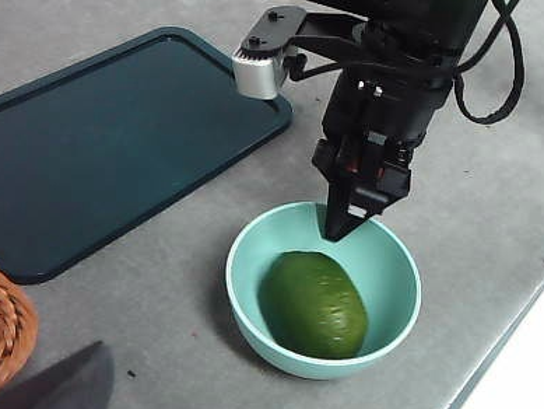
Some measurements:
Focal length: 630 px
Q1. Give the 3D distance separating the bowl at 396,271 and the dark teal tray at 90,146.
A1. A string stretched from the bowl at 396,271 to the dark teal tray at 90,146 would measure 253 mm.

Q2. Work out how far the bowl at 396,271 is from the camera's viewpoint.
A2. From the viewpoint of this photo, the bowl at 396,271 is 407 mm away.

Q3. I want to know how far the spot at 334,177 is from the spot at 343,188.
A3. The distance of the spot at 334,177 from the spot at 343,188 is about 9 mm.

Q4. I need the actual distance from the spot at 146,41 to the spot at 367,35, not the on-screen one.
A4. Straight-line distance, the spot at 146,41 to the spot at 367,35: 307 mm.

